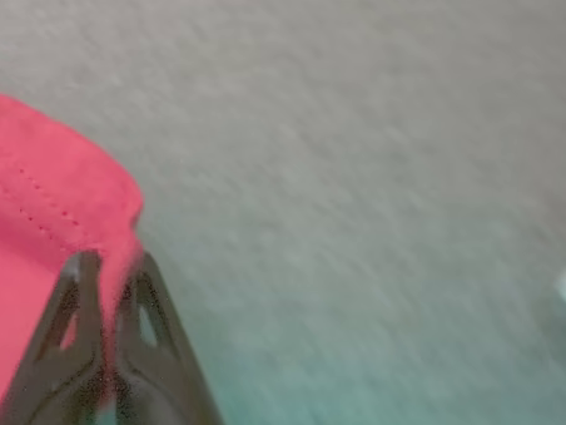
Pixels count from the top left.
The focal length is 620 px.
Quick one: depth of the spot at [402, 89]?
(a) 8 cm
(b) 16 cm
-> b
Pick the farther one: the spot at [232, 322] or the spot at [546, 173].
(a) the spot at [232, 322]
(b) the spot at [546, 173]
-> b
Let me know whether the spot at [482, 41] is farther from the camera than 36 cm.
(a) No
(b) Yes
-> a
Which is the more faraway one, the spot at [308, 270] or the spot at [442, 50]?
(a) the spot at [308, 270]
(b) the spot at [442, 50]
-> b
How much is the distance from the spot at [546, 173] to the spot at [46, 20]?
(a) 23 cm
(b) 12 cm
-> b
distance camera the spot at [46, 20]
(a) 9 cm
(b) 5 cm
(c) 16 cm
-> c
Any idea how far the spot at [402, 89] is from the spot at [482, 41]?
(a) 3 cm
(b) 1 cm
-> a
